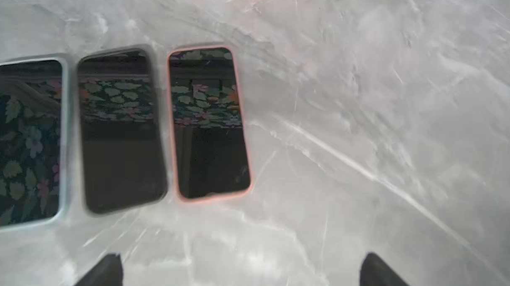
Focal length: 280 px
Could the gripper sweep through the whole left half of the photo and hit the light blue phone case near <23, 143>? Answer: Yes
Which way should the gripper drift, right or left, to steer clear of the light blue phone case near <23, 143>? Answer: Right
